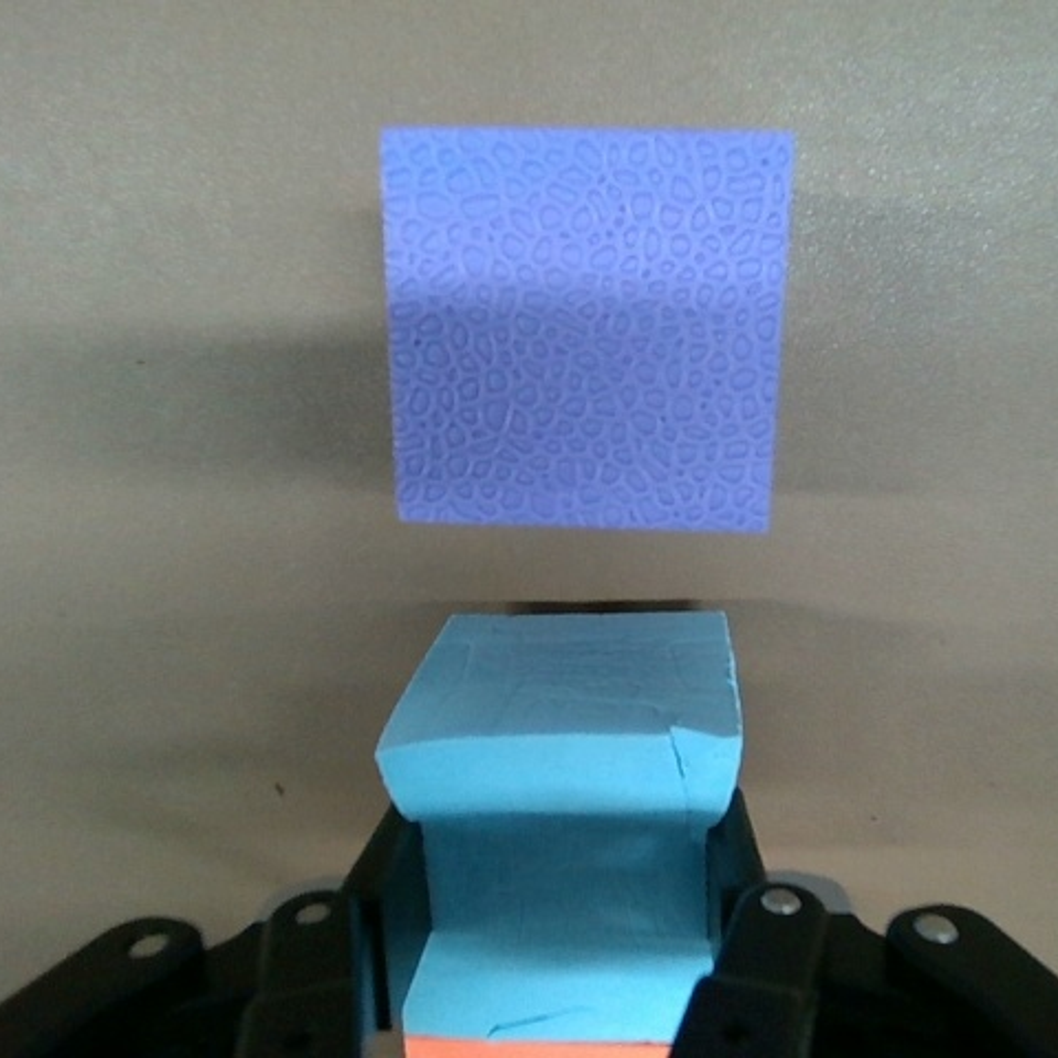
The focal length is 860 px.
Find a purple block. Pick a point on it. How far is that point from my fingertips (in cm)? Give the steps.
Where the fingertips would meet: at (571, 843), depth ≈ 16.4 cm
Purple block: at (585, 276), depth ≈ 12.1 cm
Ahead = object depth - fingertip depth = 12.1 - 16.4 = -4.3 cm
Right of the fingertips ≈ 0.5 cm
Down from the fingertips ≈ -9.6 cm
Distance = √(ahead² + right² + down²) = √((-4.3)² + 0.5² + (-9.6)²) = 10.5 cm
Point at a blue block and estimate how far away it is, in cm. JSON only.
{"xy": [560, 750], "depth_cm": 13.4}
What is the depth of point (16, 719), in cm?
21.9
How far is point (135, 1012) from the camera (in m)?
0.098
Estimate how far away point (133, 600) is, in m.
0.208
